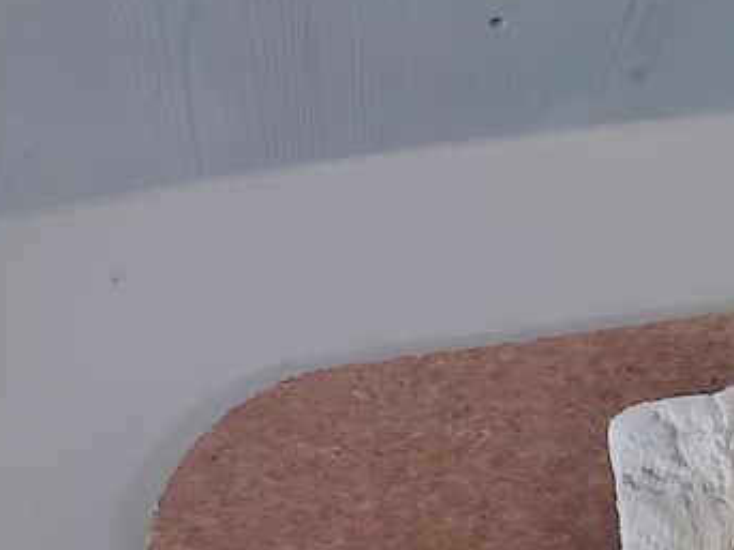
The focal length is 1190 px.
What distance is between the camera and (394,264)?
0.23 m

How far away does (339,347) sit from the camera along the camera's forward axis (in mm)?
223

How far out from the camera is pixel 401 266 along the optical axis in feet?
0.76

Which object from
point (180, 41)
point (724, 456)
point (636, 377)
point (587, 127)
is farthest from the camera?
point (180, 41)

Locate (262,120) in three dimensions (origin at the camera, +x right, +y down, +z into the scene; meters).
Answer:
(-0.061, -0.089, 0.676)

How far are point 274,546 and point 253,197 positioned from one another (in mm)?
74

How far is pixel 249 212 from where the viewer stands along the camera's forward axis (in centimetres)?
23.8

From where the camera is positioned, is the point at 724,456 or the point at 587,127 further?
the point at 587,127

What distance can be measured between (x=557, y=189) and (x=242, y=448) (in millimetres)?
83

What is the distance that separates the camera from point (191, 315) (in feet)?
0.74

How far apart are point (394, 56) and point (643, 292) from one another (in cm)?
43.3

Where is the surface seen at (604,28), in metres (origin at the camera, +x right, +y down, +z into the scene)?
(0.132, -0.139, 0.637)

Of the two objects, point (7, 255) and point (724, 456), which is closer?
point (724, 456)

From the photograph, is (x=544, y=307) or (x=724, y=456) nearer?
(x=724, y=456)

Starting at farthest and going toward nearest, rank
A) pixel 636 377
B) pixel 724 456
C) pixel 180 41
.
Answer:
pixel 180 41 → pixel 636 377 → pixel 724 456

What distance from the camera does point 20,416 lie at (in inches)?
8.59

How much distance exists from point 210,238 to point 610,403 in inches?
3.34

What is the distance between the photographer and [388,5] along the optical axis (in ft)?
1.97

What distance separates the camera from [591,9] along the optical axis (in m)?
0.62

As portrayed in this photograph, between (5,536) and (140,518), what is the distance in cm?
2.7

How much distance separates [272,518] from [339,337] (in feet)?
0.13

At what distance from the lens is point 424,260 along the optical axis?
0.23 meters

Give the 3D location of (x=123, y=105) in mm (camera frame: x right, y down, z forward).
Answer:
(-137, -96, 645)
